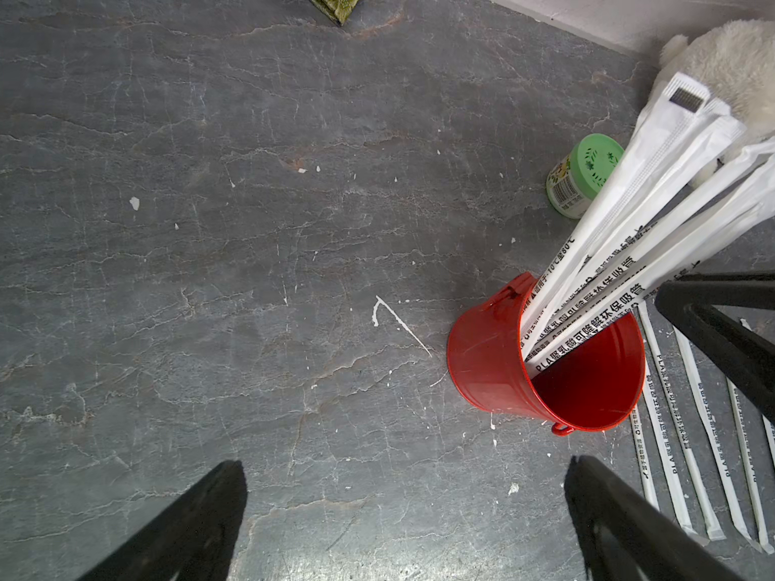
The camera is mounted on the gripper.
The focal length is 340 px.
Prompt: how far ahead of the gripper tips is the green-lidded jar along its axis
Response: 28.0 centimetres.

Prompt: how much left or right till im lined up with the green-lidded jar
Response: Right: 16.6 centimetres.

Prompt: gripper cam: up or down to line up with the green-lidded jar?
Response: Up.

